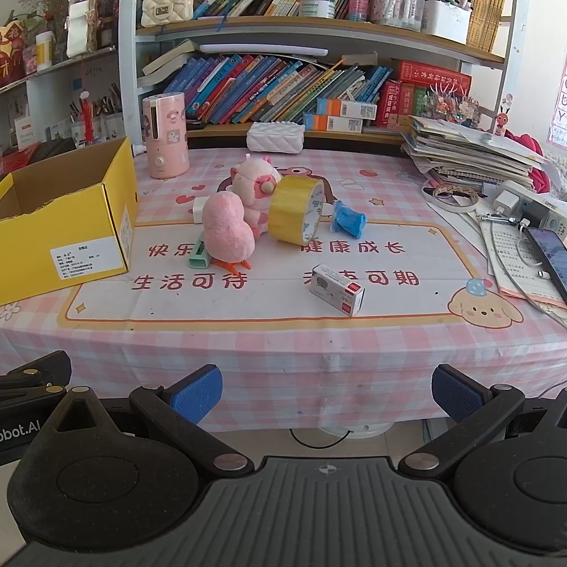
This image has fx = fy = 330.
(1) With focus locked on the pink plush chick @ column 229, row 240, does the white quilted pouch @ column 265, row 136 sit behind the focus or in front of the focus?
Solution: behind the focus
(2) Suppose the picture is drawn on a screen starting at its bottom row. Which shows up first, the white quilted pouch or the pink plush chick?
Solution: the pink plush chick
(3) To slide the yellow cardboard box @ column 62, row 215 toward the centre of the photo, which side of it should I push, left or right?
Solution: left
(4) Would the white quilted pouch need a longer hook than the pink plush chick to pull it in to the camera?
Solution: yes
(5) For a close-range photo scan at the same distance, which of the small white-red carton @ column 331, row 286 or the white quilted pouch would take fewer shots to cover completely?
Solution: the small white-red carton
